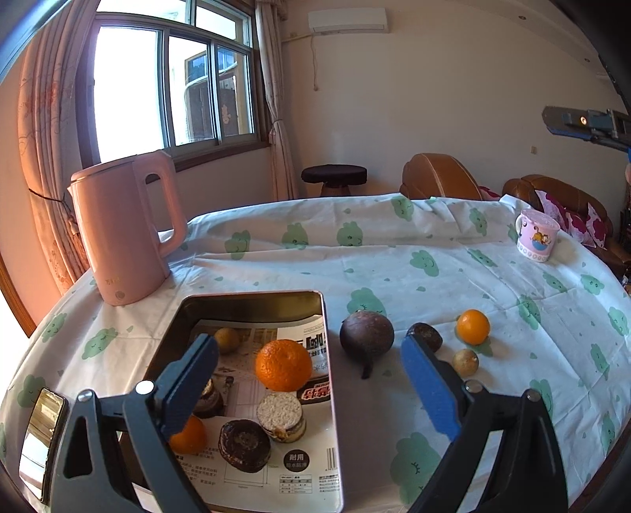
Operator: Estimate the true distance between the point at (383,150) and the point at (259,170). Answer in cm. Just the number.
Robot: 127.5
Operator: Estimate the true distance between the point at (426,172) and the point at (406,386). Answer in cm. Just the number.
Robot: 151.0
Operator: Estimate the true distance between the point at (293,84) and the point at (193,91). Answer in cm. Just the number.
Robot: 124.6
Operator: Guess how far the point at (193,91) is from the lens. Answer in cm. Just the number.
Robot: 120.3
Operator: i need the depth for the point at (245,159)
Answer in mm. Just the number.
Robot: 1812
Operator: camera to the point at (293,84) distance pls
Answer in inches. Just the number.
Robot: 78.6
